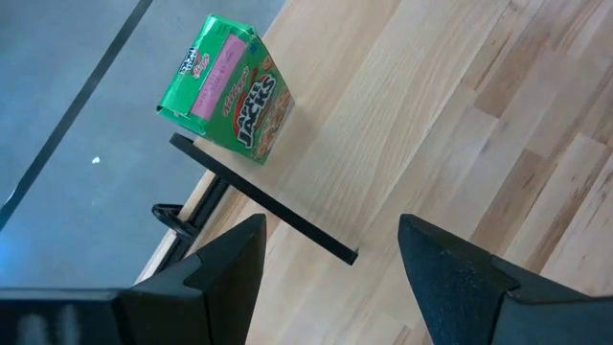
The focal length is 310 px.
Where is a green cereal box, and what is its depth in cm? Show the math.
Location: (226, 100)
Edge pixels: (208, 139), (259, 37)
Apparent span = sqrt((259 - 208)^2 + (139 - 37)^2) = 114 px
Physical span: about 7.4 cm
Distance = focal length * physical span / apparent span = 310 * 7.4 / 114 = 20.1 cm
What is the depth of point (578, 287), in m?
0.369
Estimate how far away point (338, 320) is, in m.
0.413
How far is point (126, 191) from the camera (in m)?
1.494
